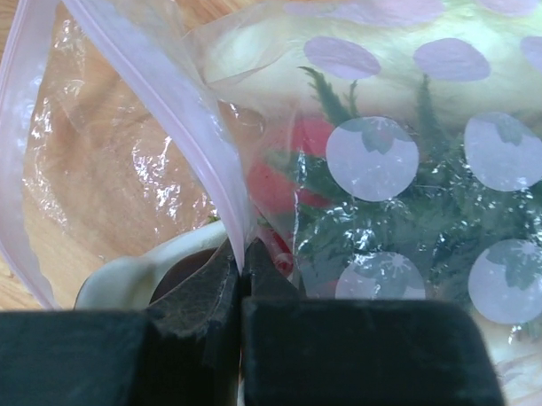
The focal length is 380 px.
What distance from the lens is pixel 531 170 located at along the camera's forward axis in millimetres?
123

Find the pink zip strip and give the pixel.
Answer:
(159, 94)

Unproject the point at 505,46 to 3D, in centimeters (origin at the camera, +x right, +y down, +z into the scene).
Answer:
(9.2, -6.1, 14.9)

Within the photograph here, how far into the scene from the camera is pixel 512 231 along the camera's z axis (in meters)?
0.121

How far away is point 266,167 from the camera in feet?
0.427

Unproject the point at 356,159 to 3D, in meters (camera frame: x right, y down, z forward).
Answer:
(0.027, -0.014, 0.122)

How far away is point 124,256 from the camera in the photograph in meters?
0.193

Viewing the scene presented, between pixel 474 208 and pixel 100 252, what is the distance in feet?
0.596

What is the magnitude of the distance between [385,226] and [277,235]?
0.035 meters

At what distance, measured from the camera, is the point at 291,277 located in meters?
0.121

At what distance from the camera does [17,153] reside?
204 mm

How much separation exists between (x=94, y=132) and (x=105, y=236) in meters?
0.058

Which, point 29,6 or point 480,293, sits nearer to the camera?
point 480,293

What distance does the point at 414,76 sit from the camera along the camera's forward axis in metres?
0.141

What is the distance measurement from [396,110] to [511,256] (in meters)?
0.060

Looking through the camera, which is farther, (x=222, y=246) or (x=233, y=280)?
(x=222, y=246)

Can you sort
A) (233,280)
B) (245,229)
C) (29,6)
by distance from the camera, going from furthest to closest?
(29,6) > (245,229) > (233,280)

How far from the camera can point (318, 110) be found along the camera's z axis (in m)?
0.133
